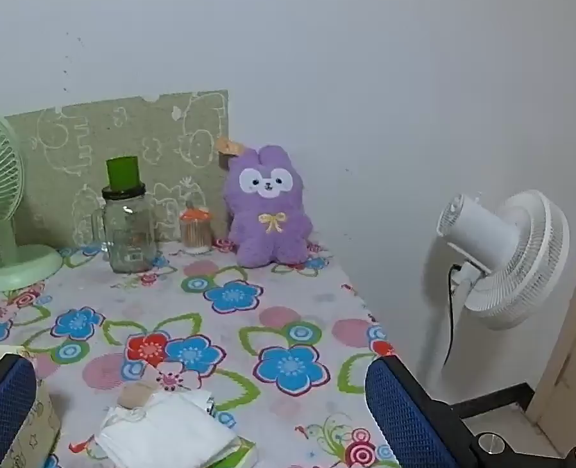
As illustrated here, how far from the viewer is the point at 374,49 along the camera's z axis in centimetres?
71.5

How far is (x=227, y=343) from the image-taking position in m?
0.45

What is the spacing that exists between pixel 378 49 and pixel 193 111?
388mm

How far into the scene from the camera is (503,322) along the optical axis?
2.210ft

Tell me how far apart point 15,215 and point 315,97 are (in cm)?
65.0

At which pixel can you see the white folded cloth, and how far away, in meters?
[166, 441], 0.236 meters

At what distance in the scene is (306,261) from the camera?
67.2 cm

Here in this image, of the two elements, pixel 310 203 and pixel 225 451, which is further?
pixel 310 203

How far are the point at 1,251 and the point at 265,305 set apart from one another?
0.48 meters

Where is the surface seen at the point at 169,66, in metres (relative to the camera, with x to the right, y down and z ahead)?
(-0.202, -0.308, 0.649)

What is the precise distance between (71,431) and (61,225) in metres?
0.53

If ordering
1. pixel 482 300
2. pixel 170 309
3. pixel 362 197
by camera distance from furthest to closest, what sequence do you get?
pixel 362 197 → pixel 482 300 → pixel 170 309

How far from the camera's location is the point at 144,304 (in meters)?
0.52

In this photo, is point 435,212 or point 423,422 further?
point 435,212

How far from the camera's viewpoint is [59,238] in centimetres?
70.8

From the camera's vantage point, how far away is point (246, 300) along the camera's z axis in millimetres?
543

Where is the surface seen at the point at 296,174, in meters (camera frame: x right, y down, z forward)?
(0.017, -0.106, 0.701)

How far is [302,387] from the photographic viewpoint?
0.38 m
